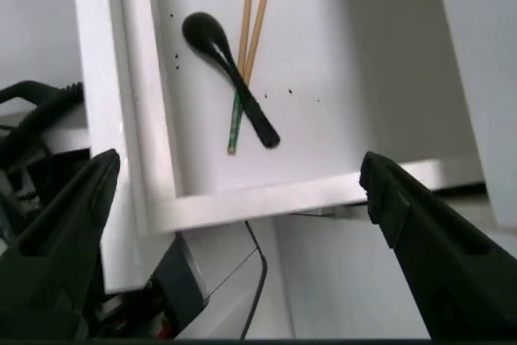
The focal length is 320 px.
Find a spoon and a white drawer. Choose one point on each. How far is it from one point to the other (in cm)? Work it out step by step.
Spoon: at (203, 30), depth ≈ 32.5 cm
White drawer: at (356, 76), depth ≈ 34.0 cm
Difference across the image ≈ 16.9 cm
Depth difference = 34.0 − 32.5 = 1.5 cm
Distance = √(difference across the image² + depth difference²) = √(16.9² + 1.5²) = 17.0 cm
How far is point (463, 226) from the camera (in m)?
0.081
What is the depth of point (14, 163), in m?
0.458
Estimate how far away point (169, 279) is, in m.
0.444
